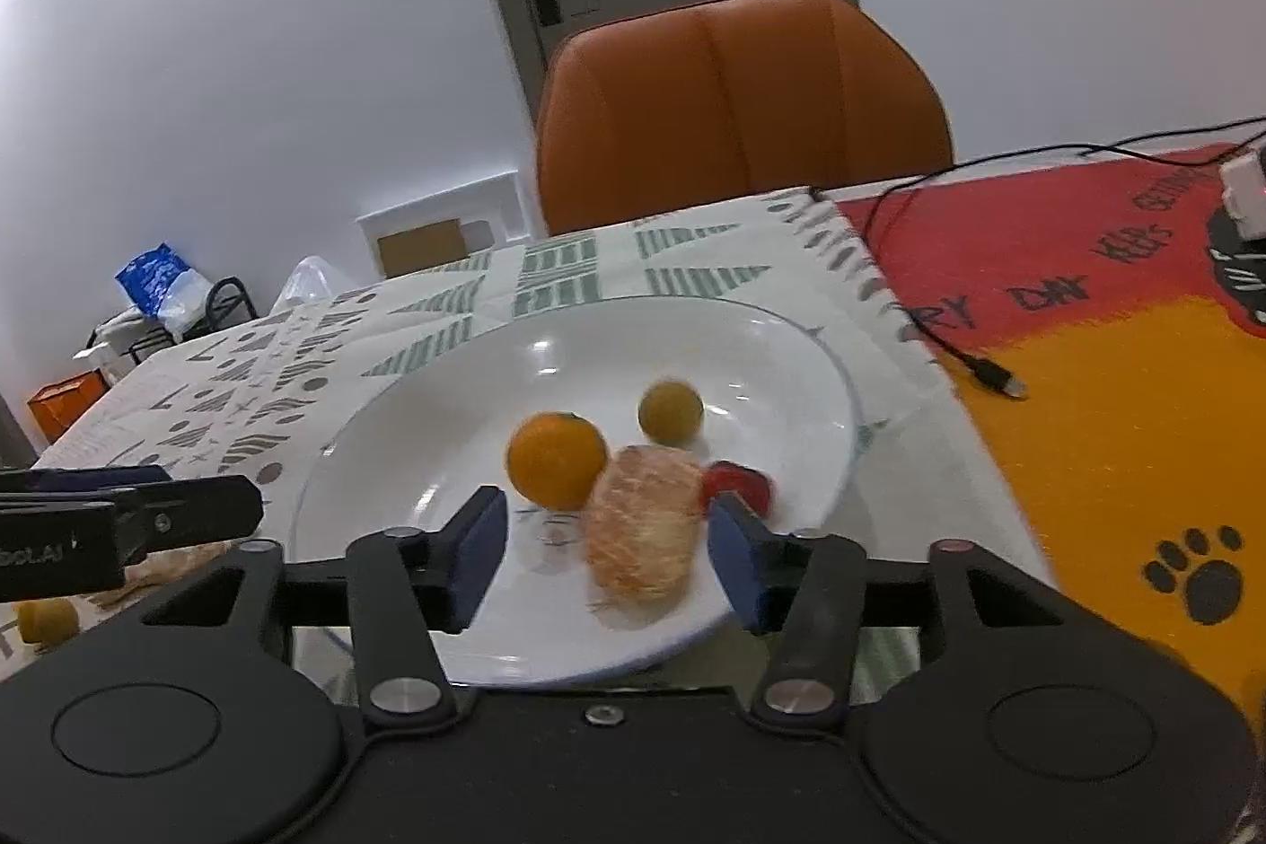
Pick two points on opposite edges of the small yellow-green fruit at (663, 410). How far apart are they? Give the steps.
Real size ≈ 2.6 cm
Edge pixels: (639, 406), (703, 419)
Size in pixels = √((703 - 639)² + (419 - 406)²) = 65 px
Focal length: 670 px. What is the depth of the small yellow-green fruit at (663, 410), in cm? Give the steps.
Distance from the camera = focal length × real size / size in pixels = 670 × 2.6 / 65 = 26.8 cm
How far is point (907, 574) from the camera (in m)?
0.082
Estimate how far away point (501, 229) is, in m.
1.793
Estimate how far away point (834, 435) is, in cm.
20.6
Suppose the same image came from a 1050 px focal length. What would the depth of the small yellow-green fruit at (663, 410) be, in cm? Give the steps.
Distance from the camera = focal length × real size / size in pixels = 1050 × 2.6 / 65 = 42.0 cm
